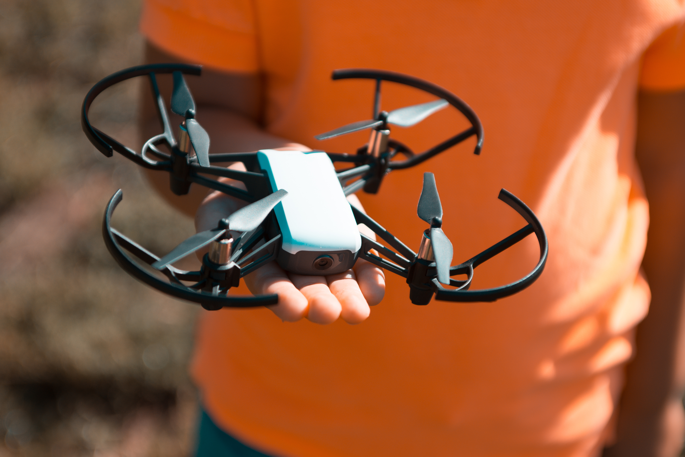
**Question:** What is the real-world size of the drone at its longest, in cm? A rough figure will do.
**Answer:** 20 centimeters

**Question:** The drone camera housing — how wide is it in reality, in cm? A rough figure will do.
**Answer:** 3 centimeters

